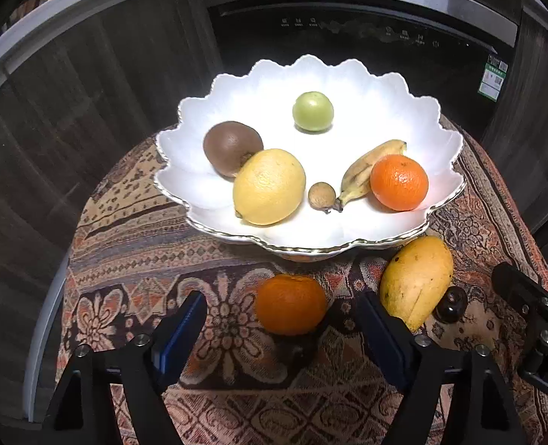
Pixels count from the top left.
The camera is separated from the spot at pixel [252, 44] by 38 centimetres.
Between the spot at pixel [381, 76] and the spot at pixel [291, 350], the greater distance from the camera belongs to the spot at pixel [381, 76].
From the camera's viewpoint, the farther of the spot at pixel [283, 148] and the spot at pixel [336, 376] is the spot at pixel [283, 148].
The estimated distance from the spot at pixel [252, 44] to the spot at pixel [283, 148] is 33 centimetres.
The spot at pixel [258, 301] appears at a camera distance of 14 centimetres.
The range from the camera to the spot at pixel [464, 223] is 17 centimetres.
